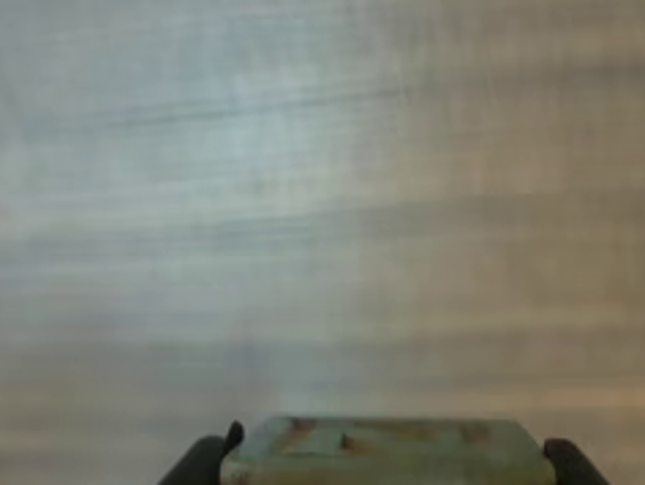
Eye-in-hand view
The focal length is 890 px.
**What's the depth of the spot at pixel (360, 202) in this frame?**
Its depth is about 0.206m.

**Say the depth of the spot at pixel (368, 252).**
It's about 0.217m away.

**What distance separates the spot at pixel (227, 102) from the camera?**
Its depth is about 0.196m.

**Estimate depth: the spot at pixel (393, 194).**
0.202m from the camera.

